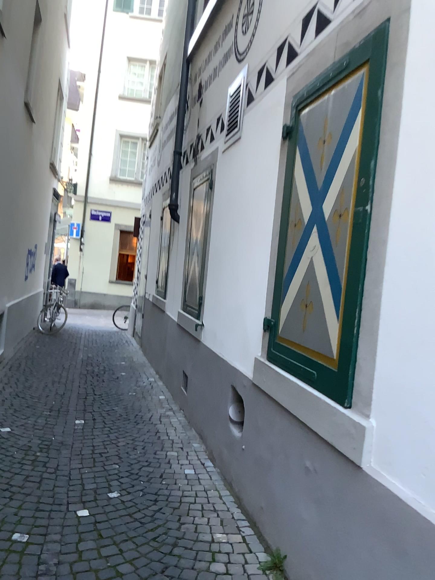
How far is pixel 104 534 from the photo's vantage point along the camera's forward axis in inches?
99.3

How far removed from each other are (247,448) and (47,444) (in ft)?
5.41

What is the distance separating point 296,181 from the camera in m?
2.60

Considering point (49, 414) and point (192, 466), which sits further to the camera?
point (49, 414)

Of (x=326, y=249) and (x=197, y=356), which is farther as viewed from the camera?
(x=197, y=356)

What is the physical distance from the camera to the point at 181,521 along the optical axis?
2.70m

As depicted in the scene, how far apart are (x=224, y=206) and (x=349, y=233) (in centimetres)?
218

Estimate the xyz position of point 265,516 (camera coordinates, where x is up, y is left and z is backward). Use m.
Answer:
(-1.26, -0.26, -2.60)

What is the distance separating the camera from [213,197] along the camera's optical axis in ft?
14.5

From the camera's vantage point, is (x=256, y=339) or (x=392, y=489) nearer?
(x=392, y=489)

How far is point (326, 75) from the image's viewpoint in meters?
2.33

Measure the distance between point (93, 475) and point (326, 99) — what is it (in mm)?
2718

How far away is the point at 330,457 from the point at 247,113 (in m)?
2.59

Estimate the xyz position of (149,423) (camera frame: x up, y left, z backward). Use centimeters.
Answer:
(-128, 61, -440)

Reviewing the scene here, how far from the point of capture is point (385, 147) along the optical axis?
180 centimetres

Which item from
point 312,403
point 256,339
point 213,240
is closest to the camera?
point 312,403

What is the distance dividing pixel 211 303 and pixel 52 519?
2083 millimetres

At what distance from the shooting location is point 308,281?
237 cm

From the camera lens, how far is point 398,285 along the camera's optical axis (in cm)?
166

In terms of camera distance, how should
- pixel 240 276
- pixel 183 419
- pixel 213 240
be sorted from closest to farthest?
1. pixel 240 276
2. pixel 213 240
3. pixel 183 419

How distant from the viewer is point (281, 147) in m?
2.75

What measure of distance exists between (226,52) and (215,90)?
419mm

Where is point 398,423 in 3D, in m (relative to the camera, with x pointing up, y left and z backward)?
(-0.46, -0.60, -1.59)
